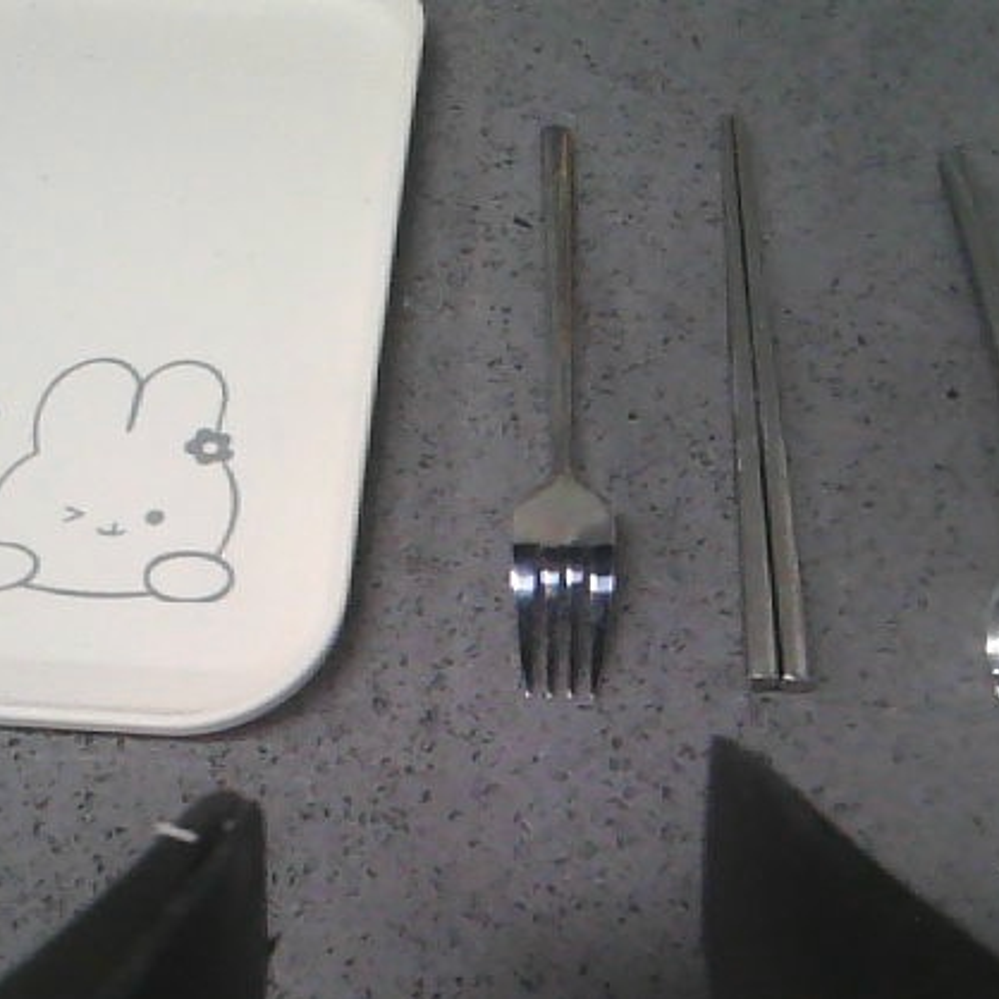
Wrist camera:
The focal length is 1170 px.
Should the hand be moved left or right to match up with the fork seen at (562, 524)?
right

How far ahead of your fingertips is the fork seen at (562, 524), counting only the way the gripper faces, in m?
around 0.162 meters

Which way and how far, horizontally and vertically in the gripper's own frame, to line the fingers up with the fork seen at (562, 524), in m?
right 0.018 meters and down 0.021 meters

